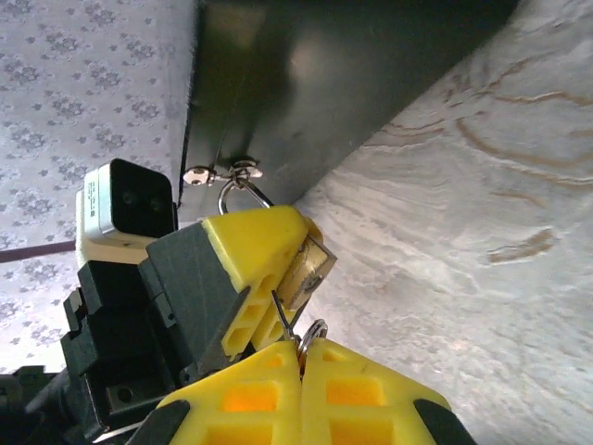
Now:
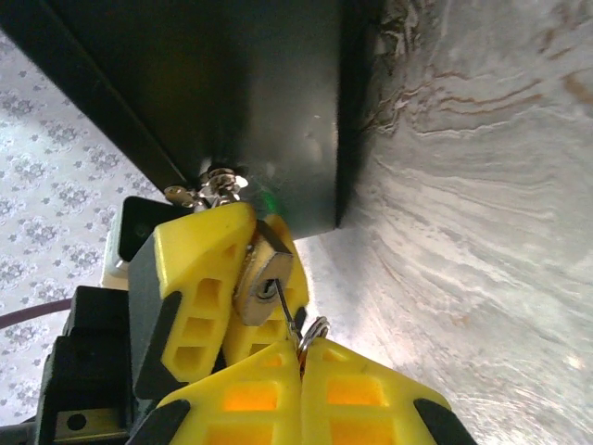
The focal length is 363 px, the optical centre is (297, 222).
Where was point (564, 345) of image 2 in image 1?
[448, 294]
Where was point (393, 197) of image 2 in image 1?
[335, 195]
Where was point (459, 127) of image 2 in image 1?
[391, 144]
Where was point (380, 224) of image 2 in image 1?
[321, 218]
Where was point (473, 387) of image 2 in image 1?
[387, 338]
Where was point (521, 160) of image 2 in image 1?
[429, 170]
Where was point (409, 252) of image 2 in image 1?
[345, 239]
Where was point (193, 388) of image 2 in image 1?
on the gripper
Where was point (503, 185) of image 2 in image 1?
[417, 187]
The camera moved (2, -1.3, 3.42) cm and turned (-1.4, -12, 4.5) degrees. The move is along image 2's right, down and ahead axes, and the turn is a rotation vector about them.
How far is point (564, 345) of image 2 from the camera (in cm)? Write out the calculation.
Match in image 1: (448, 294)
Lens distortion: small
With the camera's turn undone = (448, 294) rotated by (1.4, 12, -4.5) degrees = (552, 276)
Disparity in y = 276 - 345 = -69 px
Pixels from centre = 276 - 222 = 54 px
Depth = (focal length × move down - pixels from centre × move ahead) / disparity = (363 × (-1.3) - 54 × 3.42) / (-69) = (-471.9 - 184.68) / (-69) = -656.58 / (-69) = 9.5 cm
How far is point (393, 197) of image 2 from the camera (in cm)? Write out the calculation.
Match in image 1: (335, 195)
Lens distortion: small
With the camera's turn undone = (335, 195) rotated by (1.4, 12, -4.5) degrees = (412, 178)
Disparity in x = 412 - 393 = 19 px
Pixels from centre = 412 - 297 = 115 px
Depth = (focal length × move right - pixels from centre × move ahead) / disparity = (363 × 2 - 115 × 3.42) / 19 = (726 - 393.3) / 19 = 332.7 / 19 = 17.5 cm
